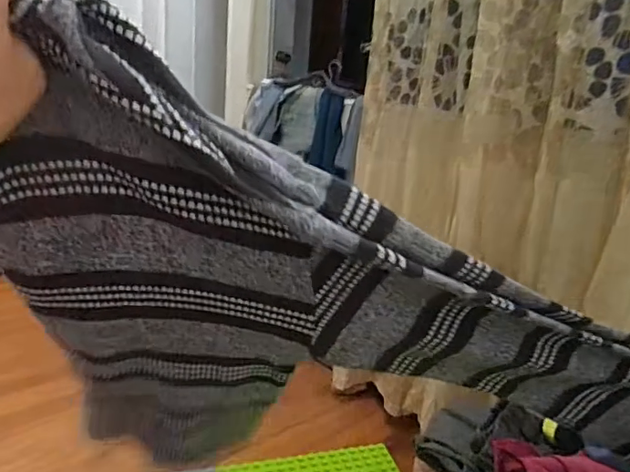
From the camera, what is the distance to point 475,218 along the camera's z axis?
3.386ft

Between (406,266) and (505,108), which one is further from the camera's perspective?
(505,108)

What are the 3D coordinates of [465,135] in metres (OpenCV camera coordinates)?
(0.299, -0.198, 1.005)

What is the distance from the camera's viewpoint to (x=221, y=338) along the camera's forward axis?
444 mm

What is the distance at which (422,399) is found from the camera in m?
1.17

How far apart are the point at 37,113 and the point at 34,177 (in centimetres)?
4.0

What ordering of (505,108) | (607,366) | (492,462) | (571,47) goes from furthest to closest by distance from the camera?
(505,108) > (571,47) > (492,462) > (607,366)

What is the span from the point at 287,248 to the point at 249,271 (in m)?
0.04

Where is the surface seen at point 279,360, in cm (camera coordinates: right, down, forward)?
(-3.0, 11.0, 45.9)

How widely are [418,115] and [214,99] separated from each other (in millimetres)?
1288

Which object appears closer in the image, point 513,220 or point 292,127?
point 513,220

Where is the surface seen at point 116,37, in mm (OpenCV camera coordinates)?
(-106, -107, 297)

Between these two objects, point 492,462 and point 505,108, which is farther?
point 505,108

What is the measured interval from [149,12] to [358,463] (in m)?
1.96

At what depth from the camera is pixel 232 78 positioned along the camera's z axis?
177.8 cm

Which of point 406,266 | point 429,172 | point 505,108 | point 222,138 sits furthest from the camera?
point 429,172

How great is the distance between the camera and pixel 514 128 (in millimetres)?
970

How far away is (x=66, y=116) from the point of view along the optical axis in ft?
1.07

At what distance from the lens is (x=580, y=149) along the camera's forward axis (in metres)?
0.89

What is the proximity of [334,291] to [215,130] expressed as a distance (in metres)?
0.16

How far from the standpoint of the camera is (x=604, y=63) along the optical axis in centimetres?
84.9

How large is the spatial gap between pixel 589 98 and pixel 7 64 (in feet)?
2.84

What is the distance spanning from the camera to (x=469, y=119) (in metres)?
0.99
